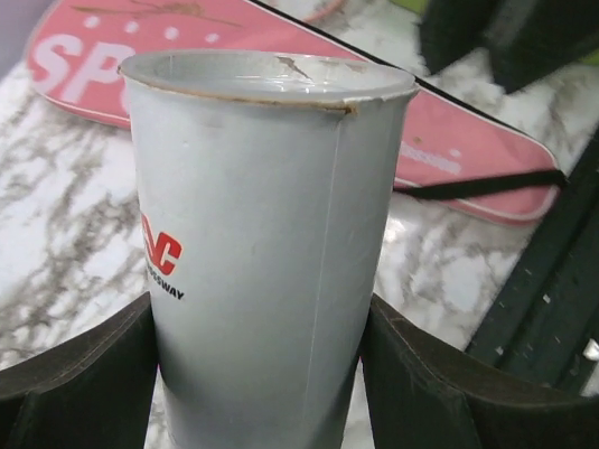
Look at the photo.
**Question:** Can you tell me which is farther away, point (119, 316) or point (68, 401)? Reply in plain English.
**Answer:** point (119, 316)

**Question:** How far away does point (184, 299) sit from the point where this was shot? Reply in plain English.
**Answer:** Estimated at 4.0 in.

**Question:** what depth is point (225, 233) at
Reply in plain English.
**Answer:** 3.6 in, roughly.

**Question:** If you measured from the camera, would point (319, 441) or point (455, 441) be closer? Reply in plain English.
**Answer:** Point (455, 441) is the nearer one.

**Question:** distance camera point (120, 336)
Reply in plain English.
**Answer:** Close to 3.9 in.

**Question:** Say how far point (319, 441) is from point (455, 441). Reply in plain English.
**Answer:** It comes to 2.4 in.

